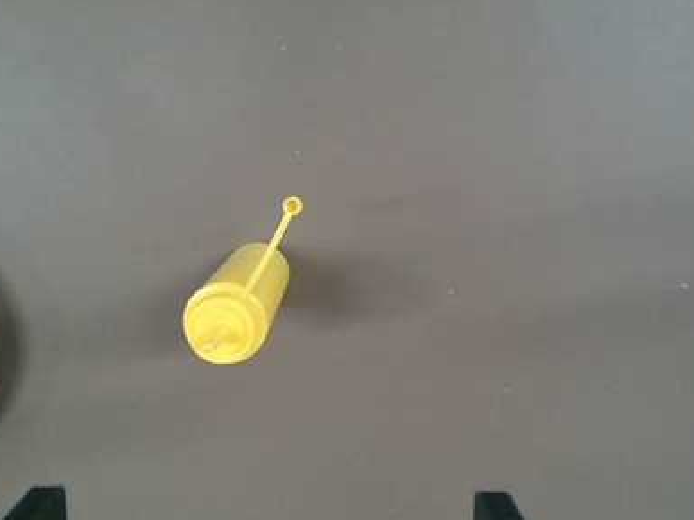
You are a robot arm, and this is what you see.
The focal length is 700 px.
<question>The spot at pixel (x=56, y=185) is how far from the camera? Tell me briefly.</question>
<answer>The camera sees the spot at pixel (x=56, y=185) at a depth of 20.2 in.</answer>
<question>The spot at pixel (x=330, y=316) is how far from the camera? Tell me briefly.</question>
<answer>The camera sees the spot at pixel (x=330, y=316) at a depth of 20.8 in.</answer>
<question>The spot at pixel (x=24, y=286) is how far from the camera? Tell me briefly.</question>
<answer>The camera sees the spot at pixel (x=24, y=286) at a depth of 20.8 in.</answer>
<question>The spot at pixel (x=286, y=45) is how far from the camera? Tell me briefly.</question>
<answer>The camera sees the spot at pixel (x=286, y=45) at a depth of 19.4 in.</answer>
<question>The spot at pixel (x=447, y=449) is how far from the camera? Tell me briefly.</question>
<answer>The camera sees the spot at pixel (x=447, y=449) at a depth of 21.6 in.</answer>
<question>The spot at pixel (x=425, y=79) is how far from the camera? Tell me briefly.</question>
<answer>The camera sees the spot at pixel (x=425, y=79) at a depth of 19.5 in.</answer>
